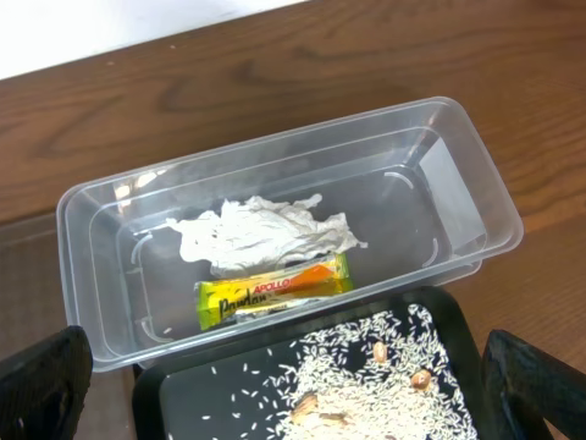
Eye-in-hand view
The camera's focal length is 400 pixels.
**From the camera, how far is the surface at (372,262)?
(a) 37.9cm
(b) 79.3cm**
a

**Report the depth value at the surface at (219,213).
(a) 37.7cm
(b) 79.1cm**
a

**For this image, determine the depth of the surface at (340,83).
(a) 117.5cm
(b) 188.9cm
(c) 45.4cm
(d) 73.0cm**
c

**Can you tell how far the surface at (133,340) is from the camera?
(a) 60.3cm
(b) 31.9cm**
b

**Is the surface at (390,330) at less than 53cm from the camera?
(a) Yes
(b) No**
a

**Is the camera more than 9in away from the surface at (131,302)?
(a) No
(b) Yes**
b

